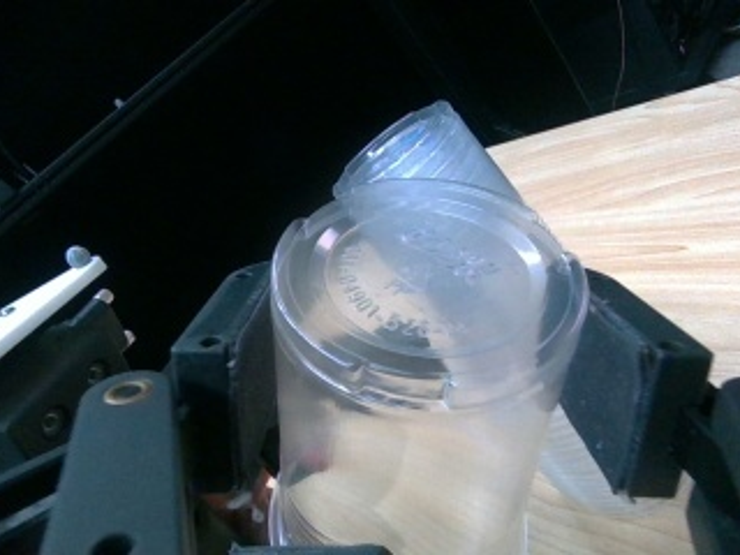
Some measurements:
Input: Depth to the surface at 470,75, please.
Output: 1440 mm or so.
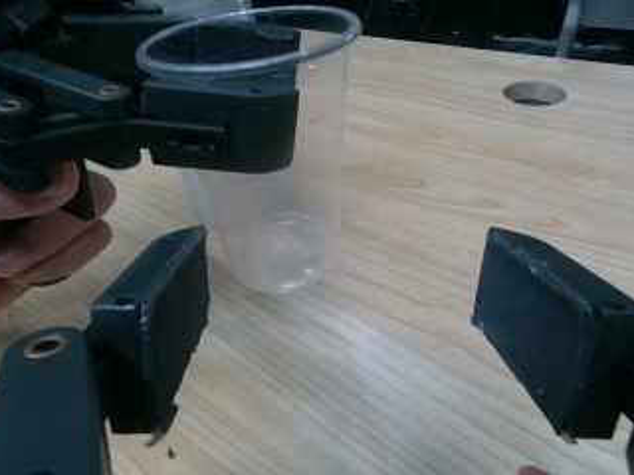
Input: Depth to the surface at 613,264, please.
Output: 232 mm or so.
